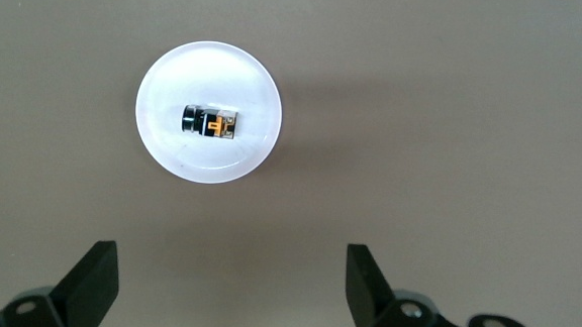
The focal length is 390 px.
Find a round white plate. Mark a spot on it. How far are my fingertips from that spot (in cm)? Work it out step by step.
Where the fingertips would meet: at (235, 254), depth ≈ 16.4 cm
Round white plate: at (205, 74), depth ≈ 50.0 cm
Forward = object depth − fingertip depth = 50.0 − 16.4 = 33.6 cm
Right of the fingertips ≈ -6.0 cm
Down from the fingertips ≈ -10.8 cm
Total distance = √(forward² + right² + down²) = √(33.6² + (-6.0)² + (-10.8)²) = 35.8 cm
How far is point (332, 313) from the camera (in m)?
0.573
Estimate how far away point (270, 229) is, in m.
0.547
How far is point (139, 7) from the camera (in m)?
0.488
